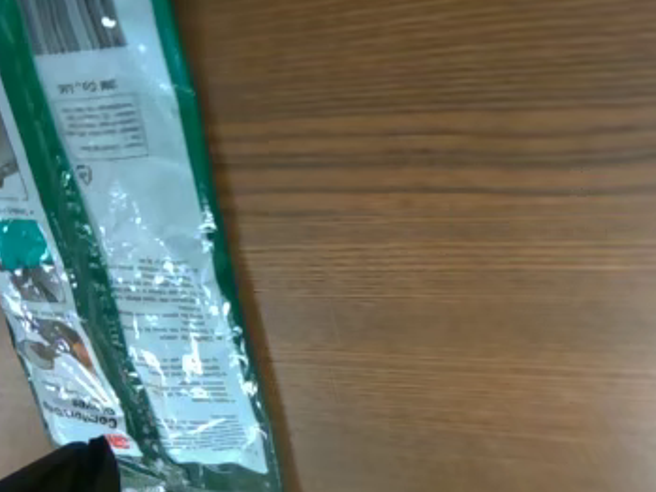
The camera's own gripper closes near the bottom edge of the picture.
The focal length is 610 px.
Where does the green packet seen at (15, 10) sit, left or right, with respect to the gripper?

Left

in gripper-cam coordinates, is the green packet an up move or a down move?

Up

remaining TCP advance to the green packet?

15.2 cm

